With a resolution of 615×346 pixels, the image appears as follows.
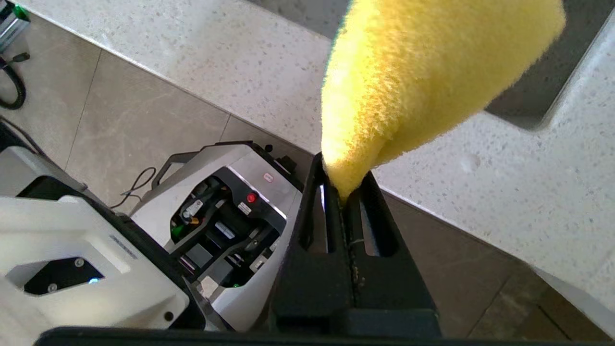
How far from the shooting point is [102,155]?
1436mm

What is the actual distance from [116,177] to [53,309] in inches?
56.53

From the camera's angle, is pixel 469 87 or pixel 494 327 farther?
pixel 494 327

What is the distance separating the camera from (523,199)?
0.918 ft

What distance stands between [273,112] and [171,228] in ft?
3.22

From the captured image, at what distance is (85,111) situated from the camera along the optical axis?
141.5 cm

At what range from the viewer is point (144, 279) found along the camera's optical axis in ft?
1.13

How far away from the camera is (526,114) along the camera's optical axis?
0.31m

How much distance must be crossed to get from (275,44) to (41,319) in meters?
0.27

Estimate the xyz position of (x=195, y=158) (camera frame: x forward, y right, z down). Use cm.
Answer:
(106.0, -38.6, -5.6)

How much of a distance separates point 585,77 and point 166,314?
1.612ft

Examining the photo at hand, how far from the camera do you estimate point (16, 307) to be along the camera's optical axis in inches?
7.36

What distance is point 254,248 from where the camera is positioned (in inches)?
45.83

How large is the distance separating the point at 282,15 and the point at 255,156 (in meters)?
0.73

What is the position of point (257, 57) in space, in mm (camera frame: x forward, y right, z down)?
(297, -49, -112)

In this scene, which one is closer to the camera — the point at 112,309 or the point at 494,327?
the point at 112,309

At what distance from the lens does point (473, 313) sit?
1.20 m

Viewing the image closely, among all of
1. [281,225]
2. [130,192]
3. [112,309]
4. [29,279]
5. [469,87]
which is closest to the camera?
[469,87]

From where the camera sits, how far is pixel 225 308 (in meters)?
1.09

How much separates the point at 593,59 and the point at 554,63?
57mm

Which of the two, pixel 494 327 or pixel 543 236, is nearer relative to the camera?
pixel 543 236

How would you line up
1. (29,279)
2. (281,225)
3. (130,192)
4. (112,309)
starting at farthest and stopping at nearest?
1. (130,192)
2. (281,225)
3. (29,279)
4. (112,309)

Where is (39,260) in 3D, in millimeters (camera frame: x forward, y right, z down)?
(298, -262, 83)
